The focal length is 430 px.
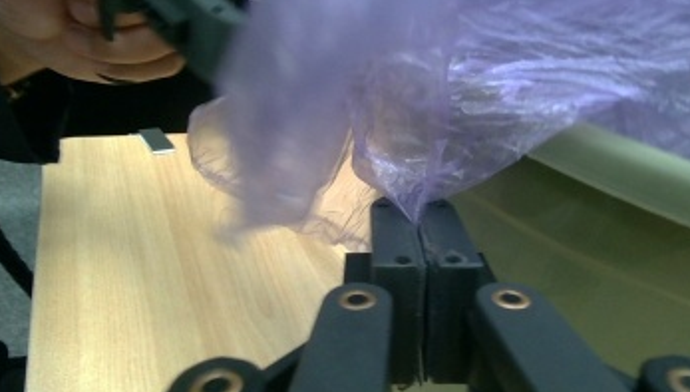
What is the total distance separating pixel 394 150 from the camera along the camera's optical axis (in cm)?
10.2

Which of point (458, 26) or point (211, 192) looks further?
point (211, 192)

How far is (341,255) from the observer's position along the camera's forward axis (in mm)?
344

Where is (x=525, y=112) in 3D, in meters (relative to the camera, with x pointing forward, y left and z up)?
(0.084, -0.036, 0.017)

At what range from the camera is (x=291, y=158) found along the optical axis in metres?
0.12

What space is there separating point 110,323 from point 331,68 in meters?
0.23

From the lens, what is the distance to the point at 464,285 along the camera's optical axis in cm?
7.5

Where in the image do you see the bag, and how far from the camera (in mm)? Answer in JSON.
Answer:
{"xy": [414, 162], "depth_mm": 99}

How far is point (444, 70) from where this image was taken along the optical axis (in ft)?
0.31

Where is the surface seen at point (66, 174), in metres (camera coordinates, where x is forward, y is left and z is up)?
(0.375, 0.233, 0.018)

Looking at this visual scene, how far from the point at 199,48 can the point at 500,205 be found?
104 mm

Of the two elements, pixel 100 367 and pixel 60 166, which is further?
pixel 60 166

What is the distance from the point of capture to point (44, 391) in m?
0.22

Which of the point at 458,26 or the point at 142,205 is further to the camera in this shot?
the point at 142,205

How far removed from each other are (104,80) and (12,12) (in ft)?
0.14

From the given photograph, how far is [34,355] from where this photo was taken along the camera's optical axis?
0.779ft

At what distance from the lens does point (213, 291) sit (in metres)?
0.29

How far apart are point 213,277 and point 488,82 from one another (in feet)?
0.85
